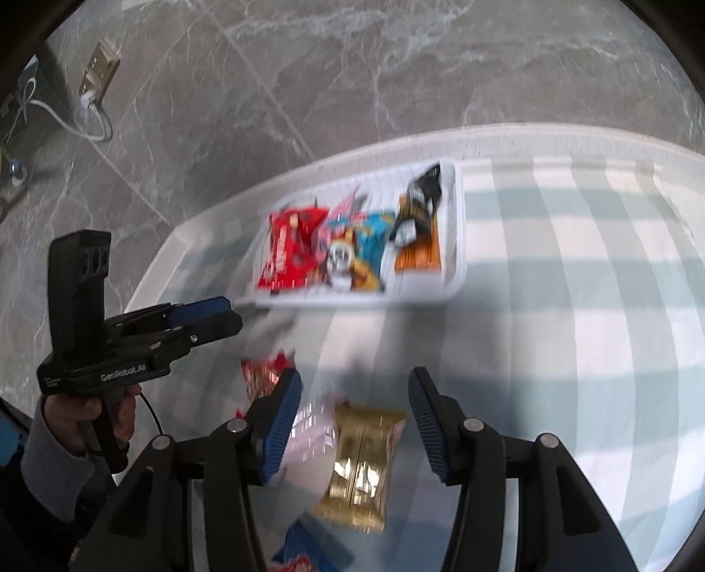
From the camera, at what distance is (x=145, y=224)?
19.40 inches

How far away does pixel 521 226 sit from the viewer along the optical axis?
214mm

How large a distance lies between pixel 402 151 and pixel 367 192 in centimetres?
7.2

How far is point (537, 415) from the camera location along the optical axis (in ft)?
0.441

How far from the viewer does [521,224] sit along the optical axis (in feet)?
0.702

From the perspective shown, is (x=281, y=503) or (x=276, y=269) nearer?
(x=281, y=503)

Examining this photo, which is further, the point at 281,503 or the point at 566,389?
the point at 281,503

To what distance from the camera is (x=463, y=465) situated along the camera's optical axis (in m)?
0.062

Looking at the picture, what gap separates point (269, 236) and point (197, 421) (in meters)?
0.243

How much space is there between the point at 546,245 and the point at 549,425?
0.498 ft

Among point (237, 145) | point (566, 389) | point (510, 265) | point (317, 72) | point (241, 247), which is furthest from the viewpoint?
point (241, 247)

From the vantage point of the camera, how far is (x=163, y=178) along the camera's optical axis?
0.415 meters

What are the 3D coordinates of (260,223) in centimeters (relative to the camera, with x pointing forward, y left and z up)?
(42.9, 16.0, 13.7)

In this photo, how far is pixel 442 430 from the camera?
74 millimetres

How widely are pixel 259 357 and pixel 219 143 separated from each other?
33.6cm

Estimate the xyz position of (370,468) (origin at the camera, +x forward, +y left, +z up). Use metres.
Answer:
(0.150, -0.011, -0.106)

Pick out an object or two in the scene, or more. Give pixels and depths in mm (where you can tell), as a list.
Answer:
- gold pack (361, 458): 154 mm
- red bag (290, 246): 267 mm
- orange bar (419, 255): 238 mm
- marble wall (352, 66)
- blue pack (308, 554)
- white tray (458, 246): 201 mm

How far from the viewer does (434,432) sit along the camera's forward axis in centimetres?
7.9
